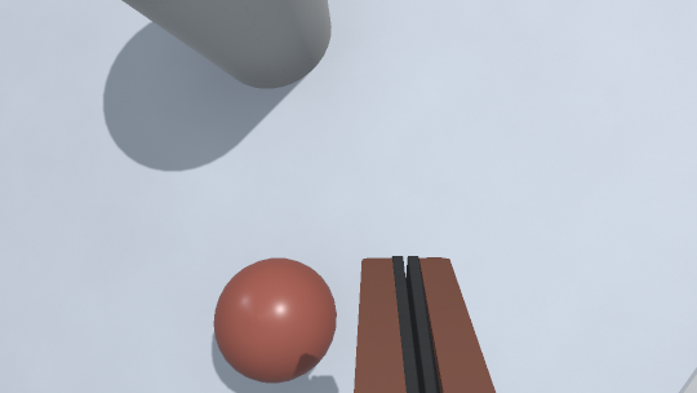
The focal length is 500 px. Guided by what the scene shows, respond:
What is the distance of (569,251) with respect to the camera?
0.187 meters

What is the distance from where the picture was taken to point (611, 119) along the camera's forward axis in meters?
0.195

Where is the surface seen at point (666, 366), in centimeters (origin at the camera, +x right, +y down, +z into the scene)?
(11.1, 5.9, 17.3)

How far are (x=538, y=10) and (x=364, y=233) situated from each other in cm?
12.1

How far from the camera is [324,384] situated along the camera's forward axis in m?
0.194

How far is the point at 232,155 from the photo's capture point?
8.79 inches

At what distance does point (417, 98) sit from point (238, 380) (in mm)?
135

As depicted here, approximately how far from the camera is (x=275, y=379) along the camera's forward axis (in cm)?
16.8

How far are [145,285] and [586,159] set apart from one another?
18.8cm

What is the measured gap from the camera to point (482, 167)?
20.1 cm

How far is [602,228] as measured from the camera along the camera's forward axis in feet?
0.613

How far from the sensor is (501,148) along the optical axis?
0.201 meters

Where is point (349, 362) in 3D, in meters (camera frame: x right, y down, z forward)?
(0.000, 0.063, 0.194)

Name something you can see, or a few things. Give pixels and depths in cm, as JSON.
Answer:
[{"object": "ball", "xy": [275, 321], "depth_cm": 16.1}, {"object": "cup", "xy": [229, 9], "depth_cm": 15.5}]

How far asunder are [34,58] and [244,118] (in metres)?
0.119
